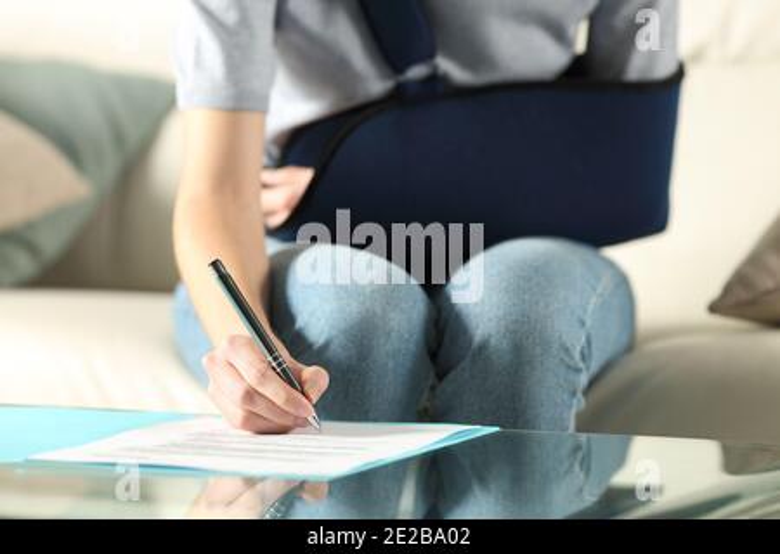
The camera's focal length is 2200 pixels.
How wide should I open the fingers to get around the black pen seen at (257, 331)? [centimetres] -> It measures about 0.9cm.
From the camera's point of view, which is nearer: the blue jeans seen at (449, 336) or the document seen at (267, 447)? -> Looks like the document.
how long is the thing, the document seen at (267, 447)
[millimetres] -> 304mm.
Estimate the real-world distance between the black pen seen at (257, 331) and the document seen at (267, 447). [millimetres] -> It comes to 119mm.
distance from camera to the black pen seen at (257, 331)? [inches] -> It's roughly 60.9in from the lens.
